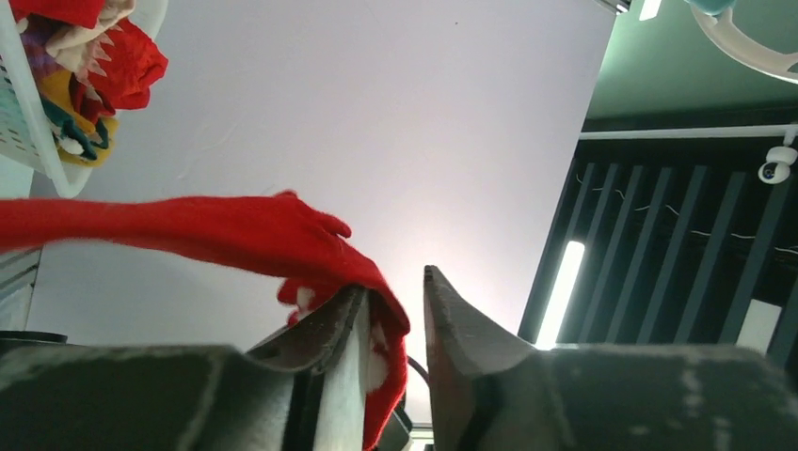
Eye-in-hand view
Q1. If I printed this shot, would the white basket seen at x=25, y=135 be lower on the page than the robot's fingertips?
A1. no

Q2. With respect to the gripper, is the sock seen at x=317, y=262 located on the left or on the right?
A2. left

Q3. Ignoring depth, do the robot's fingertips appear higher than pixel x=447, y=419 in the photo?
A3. yes

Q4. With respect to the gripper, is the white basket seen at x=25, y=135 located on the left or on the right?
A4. left

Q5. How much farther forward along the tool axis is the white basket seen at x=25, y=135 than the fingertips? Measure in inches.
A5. 6.4

